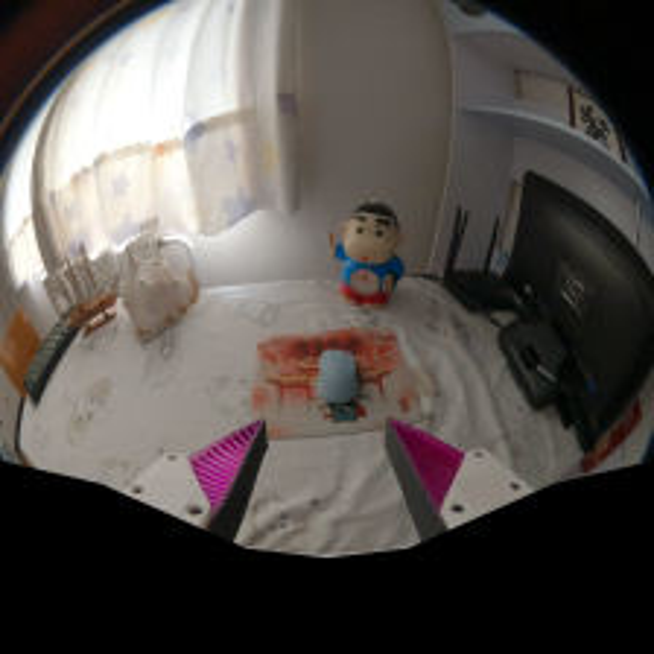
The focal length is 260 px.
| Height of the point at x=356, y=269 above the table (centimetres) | 8.6 |
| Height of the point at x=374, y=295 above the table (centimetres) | 3.0 |
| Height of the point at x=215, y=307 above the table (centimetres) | 0.0 |
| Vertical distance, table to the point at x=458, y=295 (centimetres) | 1.8 |
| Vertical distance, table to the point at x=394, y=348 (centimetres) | 0.0 |
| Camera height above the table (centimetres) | 35.2 |
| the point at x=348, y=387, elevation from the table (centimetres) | 2.5 |
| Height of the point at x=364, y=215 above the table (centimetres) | 19.8 |
